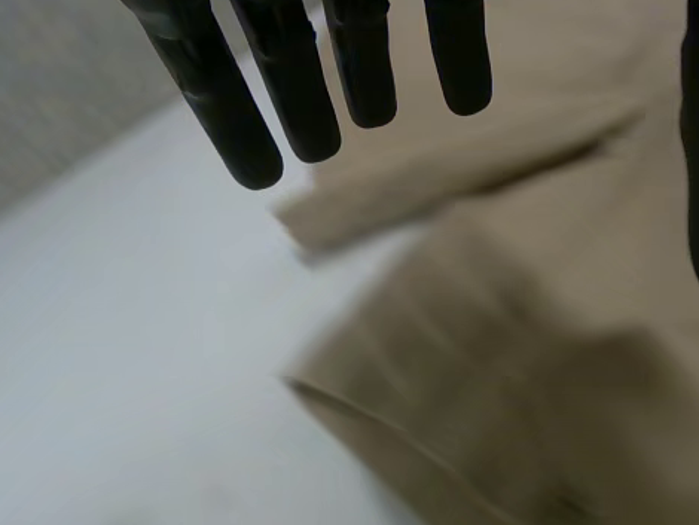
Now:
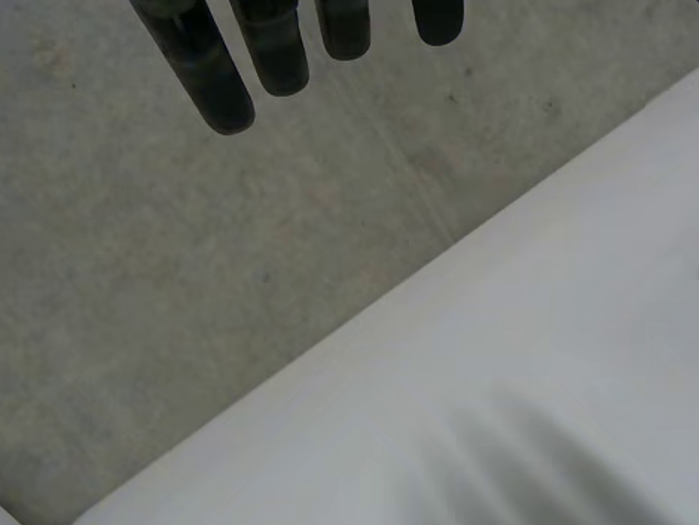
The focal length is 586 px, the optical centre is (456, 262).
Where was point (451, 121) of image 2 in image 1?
out of view
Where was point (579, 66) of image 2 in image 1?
out of view
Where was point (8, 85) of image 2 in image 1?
out of view
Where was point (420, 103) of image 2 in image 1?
out of view
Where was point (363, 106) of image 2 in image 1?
out of view
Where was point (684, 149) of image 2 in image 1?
out of view
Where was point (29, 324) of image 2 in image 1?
out of view
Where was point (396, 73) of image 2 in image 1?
out of view
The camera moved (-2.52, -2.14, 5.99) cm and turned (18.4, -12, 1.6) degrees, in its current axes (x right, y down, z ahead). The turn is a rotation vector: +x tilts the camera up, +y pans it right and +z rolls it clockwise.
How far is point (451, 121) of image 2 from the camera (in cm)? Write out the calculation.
Match in image 1: out of view, so can't triangulate
Depth by eye ~ 72.9 cm
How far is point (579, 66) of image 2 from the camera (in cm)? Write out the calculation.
Match in image 1: out of view, so can't triangulate
Depth by eye ~ 77.6 cm
